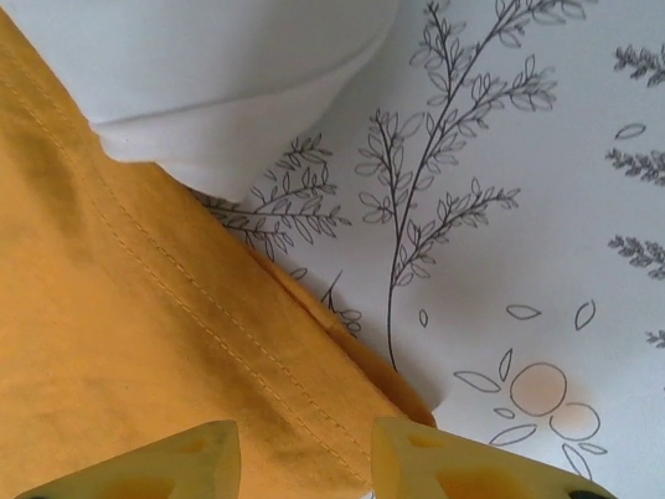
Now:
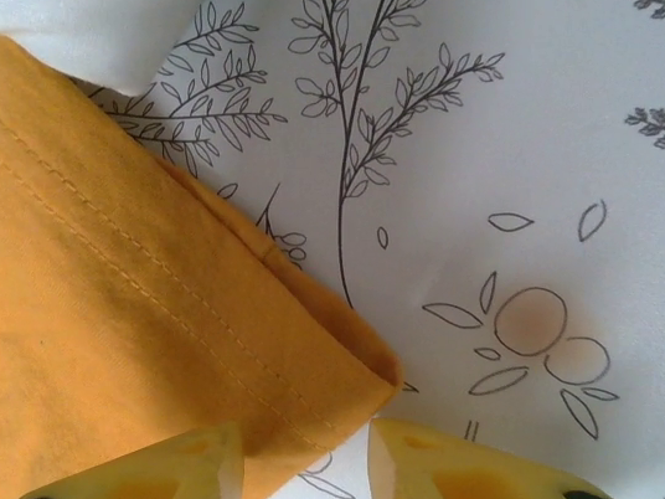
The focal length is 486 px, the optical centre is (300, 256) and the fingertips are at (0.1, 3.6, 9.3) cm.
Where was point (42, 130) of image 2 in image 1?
[161, 223]
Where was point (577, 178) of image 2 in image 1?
[574, 283]
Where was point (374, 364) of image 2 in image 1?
[410, 413]
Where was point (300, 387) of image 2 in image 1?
[349, 428]
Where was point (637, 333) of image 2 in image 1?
[620, 402]
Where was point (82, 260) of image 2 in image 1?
[185, 325]
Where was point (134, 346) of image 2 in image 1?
[220, 397]
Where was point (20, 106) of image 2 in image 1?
[145, 204]
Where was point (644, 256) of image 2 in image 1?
[624, 344]
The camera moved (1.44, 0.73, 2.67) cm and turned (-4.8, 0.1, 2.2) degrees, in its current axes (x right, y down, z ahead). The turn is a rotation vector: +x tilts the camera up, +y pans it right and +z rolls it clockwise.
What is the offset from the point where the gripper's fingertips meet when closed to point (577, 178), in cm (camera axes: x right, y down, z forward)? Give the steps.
In image 1: (574, 283)
Lens distortion: small
With the camera's turn undone = (574, 283) rotated by (4.8, -0.1, -2.2) degrees = (573, 232)
Parallax in y = 232 - 178 = 54 px
Pixels from centre = 232 - 256 = -24 px
Depth = (focal length * move down - pixels from centre * move ahead) / parallax = (486 * 0.73 - (-24) * 2.67) / 54 = (354.78 - (-64.08)) / 54 = 418.86 / 54 = 7.8 cm
Right of the camera = (x - centre x) * depth / focal length = (577 - 300) * 7.8 / 486 = 4.4 cm
Down from the camera = (y - centre y) * depth / focal length = (178 - 256) * 7.8 / 486 = -1.3 cm
Offset = (right, down, depth) - fingertips = (4.4, -1.3, 7.8) - (0.1, 3.6, 9.3) = (4.3, -4.9, -1.5) cm
Is that point where the fingertips would close? no
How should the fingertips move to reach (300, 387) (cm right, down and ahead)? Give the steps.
In image 1: (349, 428)
Lens distortion: small
With the camera's turn undone = (349, 428) rotated by (4.8, -0.1, -2.2) degrees = (353, 381)
Parallax in x = 353 - 300 = 53 px
Pixels from centre = 353 - 300 = 53 px
Depth = (focal length * move right - pixels from centre * move ahead) / parallax = (486 * 1.44 - 53 * 2.67) / 53 = (699.84 - 141.51) / 53 = 558.33 / 53 = 10.5 cm
Right of the camera = (x - centre x) * depth / focal length = (300 - 300) * 10.5 / 486 = 0.0 cm
Down from the camera = (y - centre y) * depth / focal length = (387 - 256) * 10.5 / 486 = 2.8 cm
Offset = (right, down, depth) - fingertips = (0.0, 2.8, 10.5) - (0.1, 3.6, 9.3) = (-0.1, -0.8, 1.2) cm
Is that point where the fingertips would close? maybe
